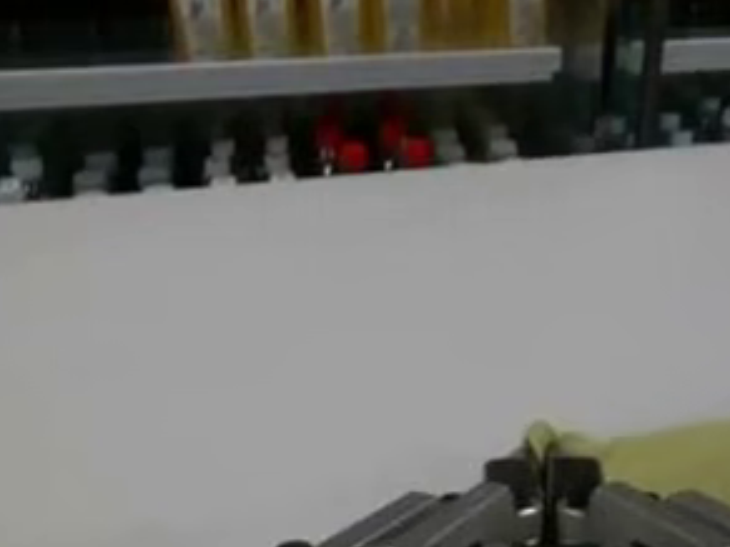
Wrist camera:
Does the gap between the lens and point (362, 254) exceed 20 cm?
yep
Is the distance from the camera to point (716, 58) greater than the distance to point (510, 244)?
yep
Point (608, 159) and point (513, 3): how much farther off is the second one? Answer in cm. Just the number.
47.2
Kindly provide the distance between point (46, 146) and point (513, 3). Answer in cm. Just the number.
59.8
Say the depth of point (46, 146). Answer in cm. Just the number.
108.6
Estimate the distance between the camera and point (352, 99). Answer in cm. Just the number.
109.0
